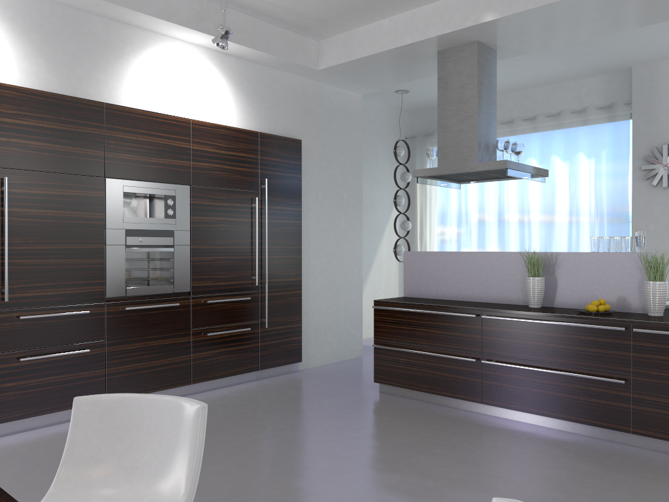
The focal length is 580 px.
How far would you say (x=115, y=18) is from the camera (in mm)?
4709

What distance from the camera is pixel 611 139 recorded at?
7175mm

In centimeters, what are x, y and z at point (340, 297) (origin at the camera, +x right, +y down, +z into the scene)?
(7, 54, 681)

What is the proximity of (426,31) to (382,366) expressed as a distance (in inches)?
119

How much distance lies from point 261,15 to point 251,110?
90 cm

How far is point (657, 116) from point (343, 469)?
225 inches

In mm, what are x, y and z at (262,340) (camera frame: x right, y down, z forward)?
(-723, 901, 5856)

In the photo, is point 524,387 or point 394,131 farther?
point 394,131

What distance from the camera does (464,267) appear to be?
5242 millimetres

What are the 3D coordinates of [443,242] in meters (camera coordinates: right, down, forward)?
(1.66, -0.12, 8.80)

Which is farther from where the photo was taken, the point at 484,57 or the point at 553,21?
the point at 484,57

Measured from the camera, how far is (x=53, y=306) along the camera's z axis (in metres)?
4.34

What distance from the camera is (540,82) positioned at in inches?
299

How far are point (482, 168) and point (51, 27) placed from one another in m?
3.68

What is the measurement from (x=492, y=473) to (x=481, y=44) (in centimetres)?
370

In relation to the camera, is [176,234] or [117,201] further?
[176,234]

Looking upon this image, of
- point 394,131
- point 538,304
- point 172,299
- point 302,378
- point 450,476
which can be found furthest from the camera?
point 394,131

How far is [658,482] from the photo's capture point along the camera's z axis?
3.31 metres

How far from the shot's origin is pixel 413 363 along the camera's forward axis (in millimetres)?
5055

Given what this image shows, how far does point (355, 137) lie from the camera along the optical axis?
6996 millimetres

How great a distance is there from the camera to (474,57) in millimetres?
5232

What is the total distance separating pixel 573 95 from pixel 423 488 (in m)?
6.06

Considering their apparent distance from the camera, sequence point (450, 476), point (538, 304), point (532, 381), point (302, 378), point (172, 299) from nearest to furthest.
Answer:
point (450, 476) → point (532, 381) → point (538, 304) → point (172, 299) → point (302, 378)
